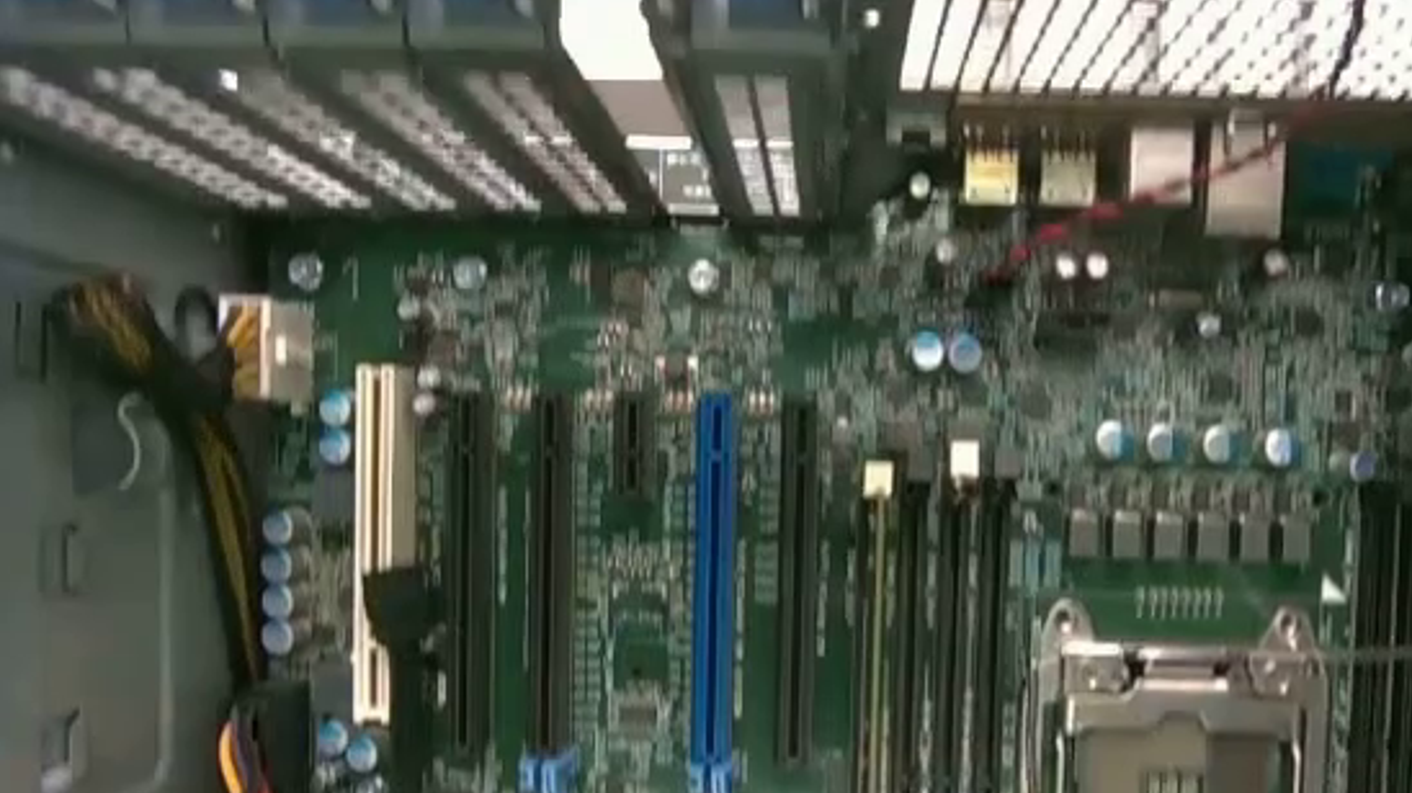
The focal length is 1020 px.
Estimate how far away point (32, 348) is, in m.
0.19
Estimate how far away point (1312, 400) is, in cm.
25.2
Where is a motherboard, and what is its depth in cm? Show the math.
Pixel: (892, 518)
Edge pixels: (266, 641), (1368, 594)
Apparent span = √((1368 - 266)² + (641 - 594)²) = 1103 px
True span ≈ 27.5 cm
Distance from the camera = focal length · true span / apparent span = 1020 · 27.5 / 1103 = 25.4 cm
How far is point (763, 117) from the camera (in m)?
0.17
